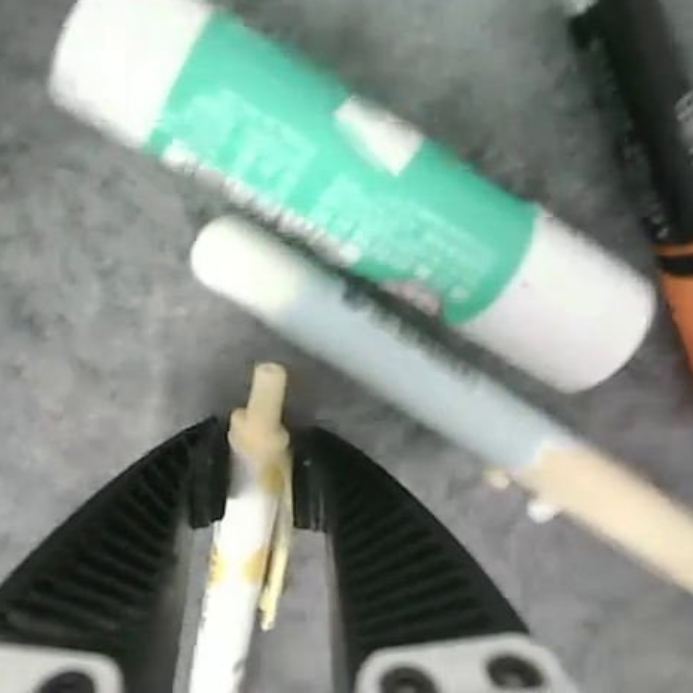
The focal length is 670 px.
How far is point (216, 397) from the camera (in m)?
0.116
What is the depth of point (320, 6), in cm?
9.1
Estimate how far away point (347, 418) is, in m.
0.117
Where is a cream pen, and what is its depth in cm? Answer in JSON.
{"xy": [240, 574], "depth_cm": 11.8}
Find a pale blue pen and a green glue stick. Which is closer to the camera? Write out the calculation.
Pale blue pen: at (411, 369), depth ≈ 10.6 cm
Green glue stick: at (336, 173), depth ≈ 8.5 cm
Comparison: 8.5 < 10.6
Closer: green glue stick
